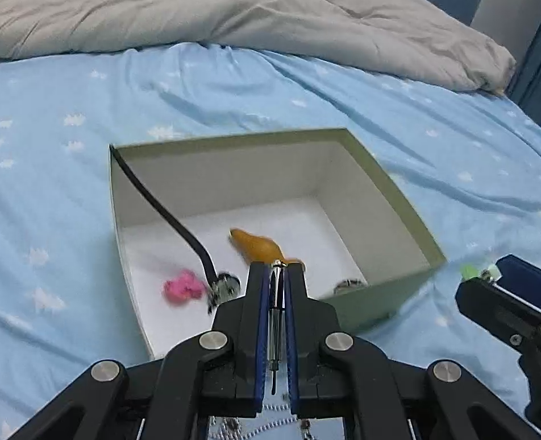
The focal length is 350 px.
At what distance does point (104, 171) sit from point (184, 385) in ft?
1.231

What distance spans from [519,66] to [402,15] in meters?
1.638

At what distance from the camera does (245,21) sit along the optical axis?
629mm

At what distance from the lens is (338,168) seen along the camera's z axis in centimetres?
38.0

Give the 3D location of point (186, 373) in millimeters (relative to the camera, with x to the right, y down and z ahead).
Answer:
(-18, 34, 71)

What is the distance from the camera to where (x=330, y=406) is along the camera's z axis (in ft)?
0.232

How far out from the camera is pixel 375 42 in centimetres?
73.2

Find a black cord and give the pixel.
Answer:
(161, 209)

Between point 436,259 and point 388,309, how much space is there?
68 mm

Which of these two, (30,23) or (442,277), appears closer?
(442,277)

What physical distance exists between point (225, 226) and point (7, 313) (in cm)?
24.3

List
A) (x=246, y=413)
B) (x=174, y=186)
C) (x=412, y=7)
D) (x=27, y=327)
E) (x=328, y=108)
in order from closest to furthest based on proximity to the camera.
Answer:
(x=246, y=413)
(x=27, y=327)
(x=174, y=186)
(x=328, y=108)
(x=412, y=7)

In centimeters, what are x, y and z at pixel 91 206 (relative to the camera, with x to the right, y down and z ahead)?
(-19.6, -1.0, 34.8)

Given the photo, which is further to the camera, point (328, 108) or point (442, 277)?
point (328, 108)

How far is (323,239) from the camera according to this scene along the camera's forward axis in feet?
1.297

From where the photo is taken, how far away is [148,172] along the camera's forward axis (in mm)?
296

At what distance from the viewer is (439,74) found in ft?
2.608

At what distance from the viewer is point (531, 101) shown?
5.976ft
